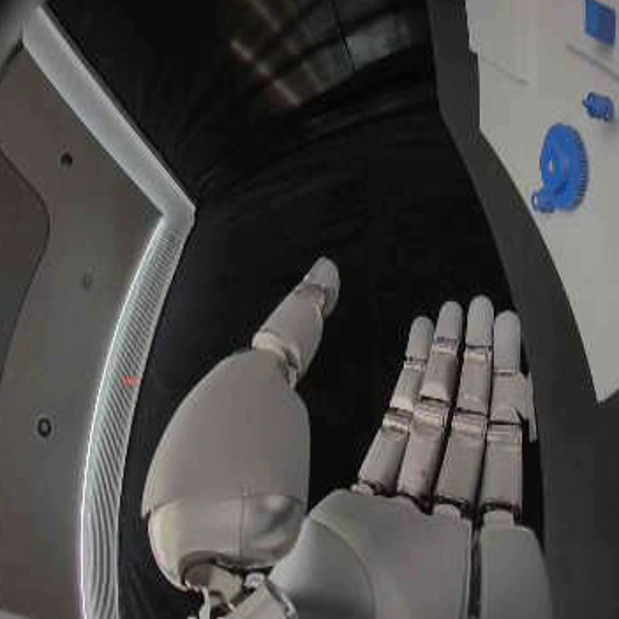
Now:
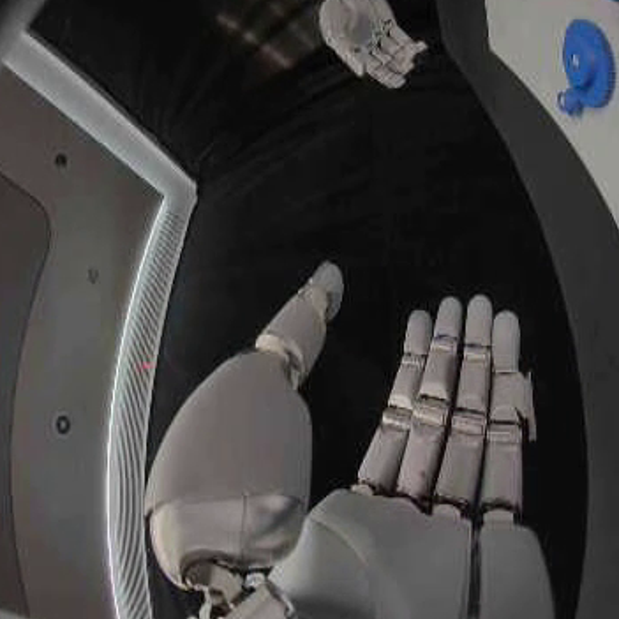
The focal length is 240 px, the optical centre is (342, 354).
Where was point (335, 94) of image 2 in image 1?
[336, 139]
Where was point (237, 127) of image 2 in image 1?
[239, 157]
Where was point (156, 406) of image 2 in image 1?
[137, 423]
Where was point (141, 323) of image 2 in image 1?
[129, 338]
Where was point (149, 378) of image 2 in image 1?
[132, 393]
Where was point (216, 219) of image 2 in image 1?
[211, 245]
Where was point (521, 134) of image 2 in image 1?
[499, 210]
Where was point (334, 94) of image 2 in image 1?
[334, 139]
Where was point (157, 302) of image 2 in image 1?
[147, 319]
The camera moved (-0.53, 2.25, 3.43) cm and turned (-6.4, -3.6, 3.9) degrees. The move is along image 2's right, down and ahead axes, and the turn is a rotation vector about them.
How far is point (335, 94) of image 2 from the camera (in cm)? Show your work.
Match in image 1: (336, 139)
Lens distortion: too large to triangulate
Estimated depth ≈ 96.4 cm
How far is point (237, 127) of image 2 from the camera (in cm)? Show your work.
Match in image 1: (239, 157)
Lens distortion: too large to triangulate
Estimated depth ≈ 113.8 cm
